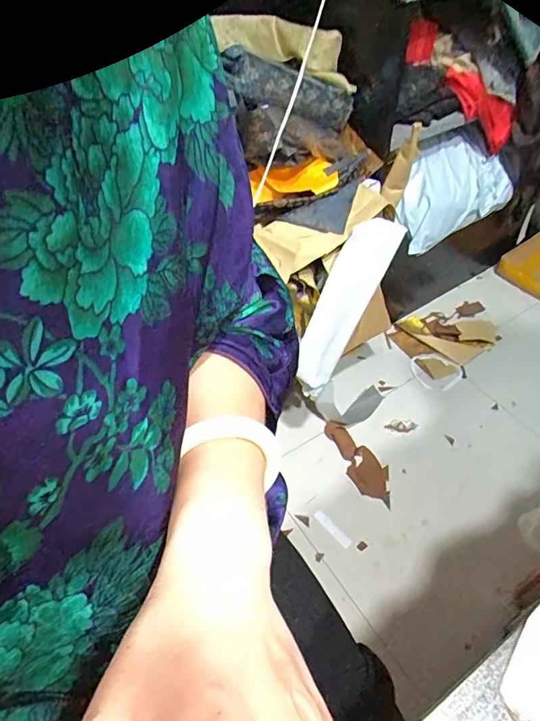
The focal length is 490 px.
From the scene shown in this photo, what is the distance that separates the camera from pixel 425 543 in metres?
1.004

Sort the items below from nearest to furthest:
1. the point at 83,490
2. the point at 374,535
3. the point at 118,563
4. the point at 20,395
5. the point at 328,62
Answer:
the point at 20,395, the point at 83,490, the point at 118,563, the point at 328,62, the point at 374,535

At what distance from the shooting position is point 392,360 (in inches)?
51.77

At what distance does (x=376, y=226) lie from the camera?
871 millimetres

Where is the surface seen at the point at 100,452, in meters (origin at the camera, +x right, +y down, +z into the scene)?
(-0.077, 0.042, 0.222)

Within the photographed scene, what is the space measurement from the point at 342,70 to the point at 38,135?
0.916 metres

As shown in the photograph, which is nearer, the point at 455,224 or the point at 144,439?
the point at 144,439

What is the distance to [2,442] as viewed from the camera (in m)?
0.192

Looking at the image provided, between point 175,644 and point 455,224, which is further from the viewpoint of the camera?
point 455,224

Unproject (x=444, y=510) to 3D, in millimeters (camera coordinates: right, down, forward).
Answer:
(373, 321, 1042)

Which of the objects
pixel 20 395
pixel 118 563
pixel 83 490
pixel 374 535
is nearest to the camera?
pixel 20 395

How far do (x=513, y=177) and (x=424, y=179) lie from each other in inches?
8.20

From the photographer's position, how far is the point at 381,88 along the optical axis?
94.1 cm

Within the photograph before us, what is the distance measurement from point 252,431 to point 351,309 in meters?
0.636

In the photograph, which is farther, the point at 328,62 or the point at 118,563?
the point at 328,62

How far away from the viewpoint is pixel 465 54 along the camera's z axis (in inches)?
36.72

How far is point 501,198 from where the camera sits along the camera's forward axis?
1.070 meters

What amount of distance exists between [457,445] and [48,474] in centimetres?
108.2

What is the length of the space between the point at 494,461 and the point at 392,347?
390 mm

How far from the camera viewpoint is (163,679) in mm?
186

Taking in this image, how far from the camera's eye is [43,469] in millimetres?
207

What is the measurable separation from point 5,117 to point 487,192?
111.8 cm

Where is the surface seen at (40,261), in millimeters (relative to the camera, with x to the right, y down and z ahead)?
(-85, -37, 181)
